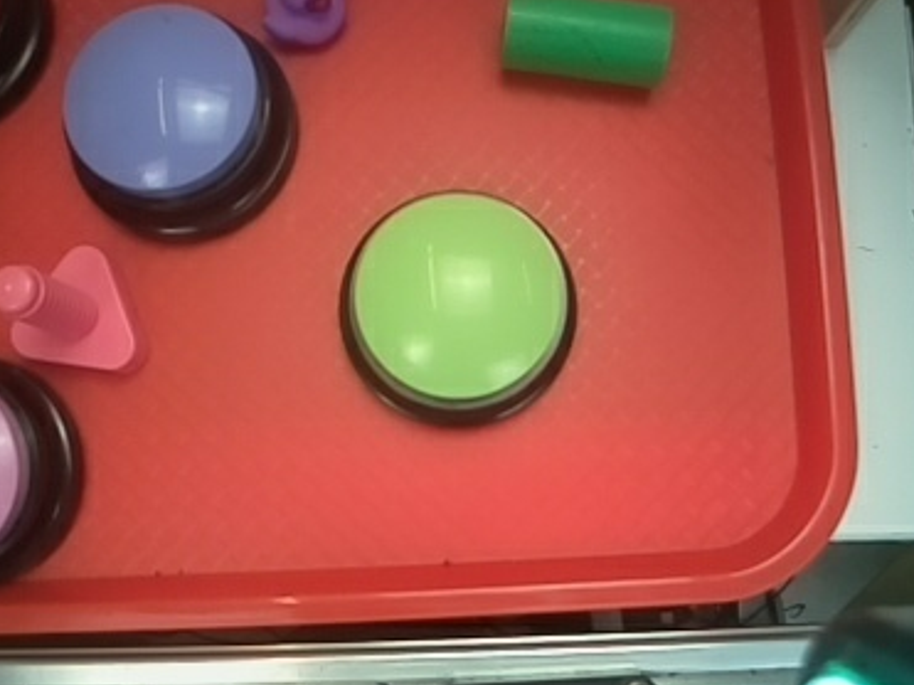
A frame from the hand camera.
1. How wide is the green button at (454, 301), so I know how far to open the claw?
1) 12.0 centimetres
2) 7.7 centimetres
2)
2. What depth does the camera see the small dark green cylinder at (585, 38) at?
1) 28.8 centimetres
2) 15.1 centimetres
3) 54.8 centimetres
1)
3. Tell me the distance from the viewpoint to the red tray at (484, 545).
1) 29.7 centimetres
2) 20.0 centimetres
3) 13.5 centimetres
1)
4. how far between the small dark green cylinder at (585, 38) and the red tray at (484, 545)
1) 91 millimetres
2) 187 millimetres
2)
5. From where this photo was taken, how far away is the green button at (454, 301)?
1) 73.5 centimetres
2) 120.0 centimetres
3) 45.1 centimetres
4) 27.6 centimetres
4)
